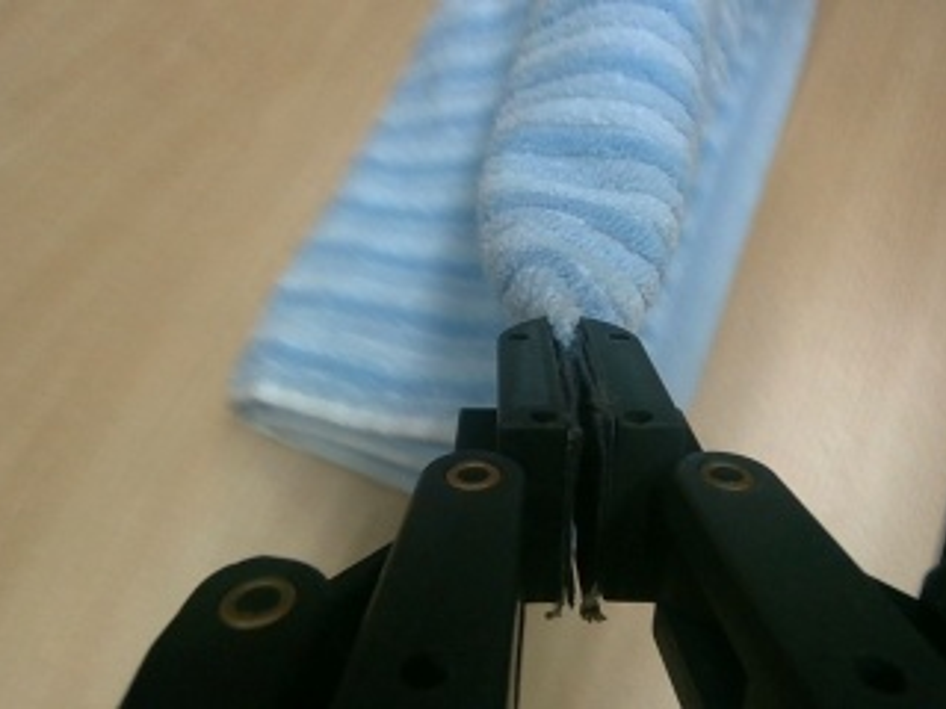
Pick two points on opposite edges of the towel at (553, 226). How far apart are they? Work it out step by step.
Physical size ≈ 13.7 cm
Edges: (355, 161), (728, 285)
Apparent size = √((728 - 355)² + (285 - 161)²) = 393 px
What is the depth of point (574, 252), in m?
0.143
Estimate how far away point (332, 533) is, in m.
0.185
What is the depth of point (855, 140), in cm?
22.1
